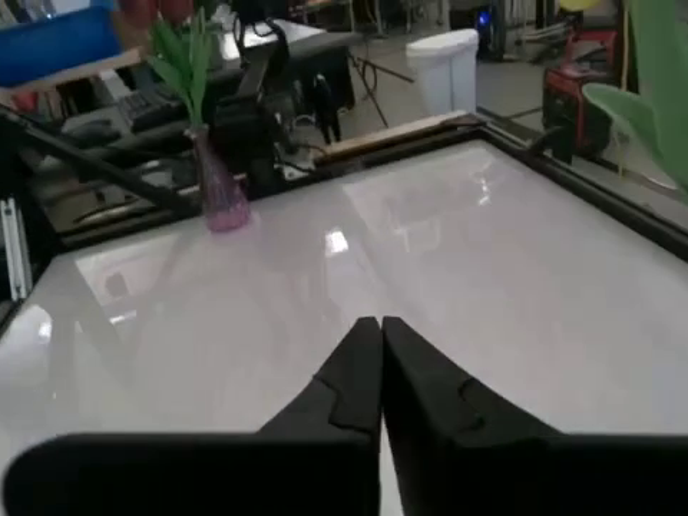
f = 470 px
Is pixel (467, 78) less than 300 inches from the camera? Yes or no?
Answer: Yes
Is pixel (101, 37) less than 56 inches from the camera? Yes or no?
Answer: No
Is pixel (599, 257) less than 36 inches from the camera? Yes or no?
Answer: Yes
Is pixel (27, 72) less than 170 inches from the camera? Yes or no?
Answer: Yes
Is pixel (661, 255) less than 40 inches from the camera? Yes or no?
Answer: Yes
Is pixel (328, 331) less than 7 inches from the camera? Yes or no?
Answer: No
